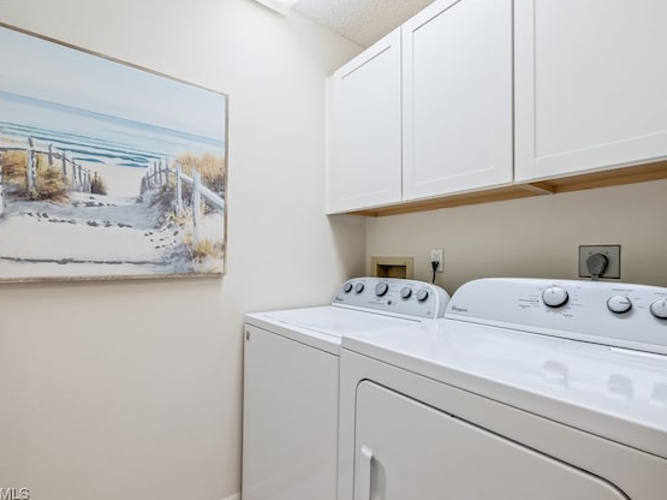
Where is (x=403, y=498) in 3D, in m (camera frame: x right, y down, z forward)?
(0.16, 0.58, 0.83)

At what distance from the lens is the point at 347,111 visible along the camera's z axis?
1786mm

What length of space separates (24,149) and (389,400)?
4.33 ft

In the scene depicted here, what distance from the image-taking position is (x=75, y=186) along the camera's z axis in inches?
47.1

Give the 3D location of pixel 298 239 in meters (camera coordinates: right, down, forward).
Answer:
(-0.18, -0.05, 1.81)

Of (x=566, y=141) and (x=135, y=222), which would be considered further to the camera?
(x=135, y=222)

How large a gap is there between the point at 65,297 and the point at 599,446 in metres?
1.48

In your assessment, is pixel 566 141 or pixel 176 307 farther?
pixel 176 307

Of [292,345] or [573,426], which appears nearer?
[573,426]

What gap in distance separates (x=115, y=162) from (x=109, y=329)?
0.60 meters

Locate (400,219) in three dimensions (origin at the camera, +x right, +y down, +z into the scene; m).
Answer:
(0.36, -0.16, 1.92)

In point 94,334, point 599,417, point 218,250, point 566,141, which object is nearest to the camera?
point 599,417

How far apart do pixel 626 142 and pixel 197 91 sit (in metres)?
1.48

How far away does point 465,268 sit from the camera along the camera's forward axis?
163cm

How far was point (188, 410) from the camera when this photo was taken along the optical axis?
1477 mm

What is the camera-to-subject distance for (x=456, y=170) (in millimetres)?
1317

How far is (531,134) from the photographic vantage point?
1116mm

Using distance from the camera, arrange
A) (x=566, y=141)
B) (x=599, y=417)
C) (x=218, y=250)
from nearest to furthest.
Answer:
(x=599, y=417) < (x=566, y=141) < (x=218, y=250)

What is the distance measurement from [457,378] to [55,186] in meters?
1.32

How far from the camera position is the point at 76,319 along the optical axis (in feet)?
4.03

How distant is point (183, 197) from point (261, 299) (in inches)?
22.6

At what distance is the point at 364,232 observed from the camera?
2118 mm

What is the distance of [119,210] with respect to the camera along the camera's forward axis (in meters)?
1.28
